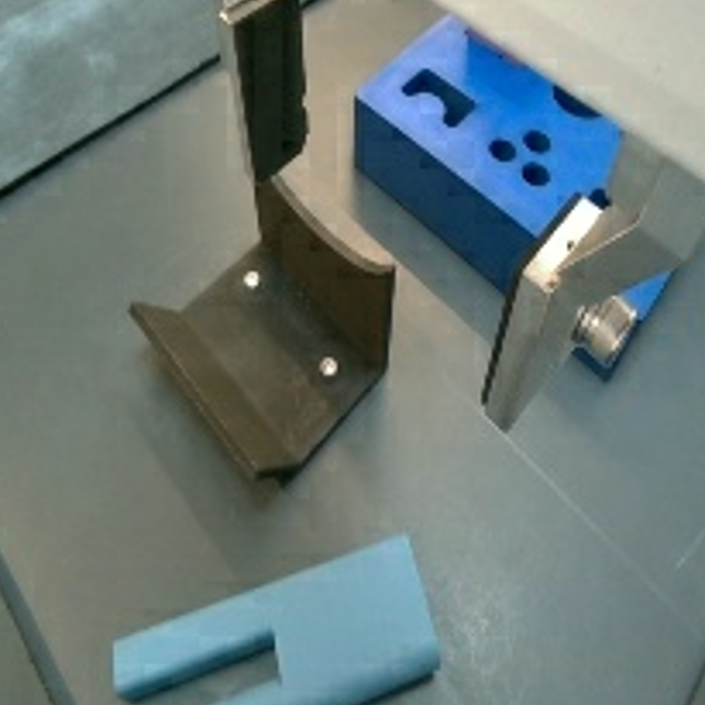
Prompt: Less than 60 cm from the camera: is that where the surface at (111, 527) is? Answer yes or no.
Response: Yes.

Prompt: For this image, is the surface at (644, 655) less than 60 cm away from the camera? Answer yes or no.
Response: Yes.

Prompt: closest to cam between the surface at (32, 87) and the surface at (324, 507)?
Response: The surface at (324, 507).

